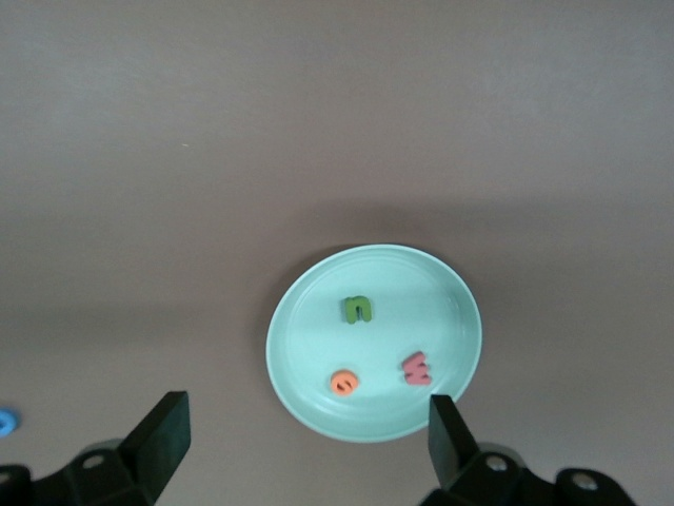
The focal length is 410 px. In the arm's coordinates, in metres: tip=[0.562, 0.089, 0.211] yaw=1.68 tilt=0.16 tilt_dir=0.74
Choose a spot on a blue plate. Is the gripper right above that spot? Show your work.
Blue plate: at (424, 308)
Going straight down, the gripper lands at: (304, 273)
Gap right in the picture ≈ 0.114 m
Gap up in the picture ≈ -0.046 m
Picture right, in the arm's axes = (cos(yaw), sin(yaw)) = (cos(1.68), sin(1.68)) = (-0.109, 0.994)
Picture up, in the arm's axes = (-sin(yaw), cos(yaw)) = (-0.994, -0.109)
Move = gap right × picture right + gap up × picture up = 0.114 × (-0.109, 0.994) + (-0.046) × (-0.994, -0.109) = (0.033, 0.118) m
Target = tip + move = (0.562, 0.089) + (0.033, 0.118) = (0.595, 0.207) m
Length of the move = √(0.033² + 0.118²) = 0.123 m
Lined up (within 0.02 m)? 0.123 ≥ 0.02, so no
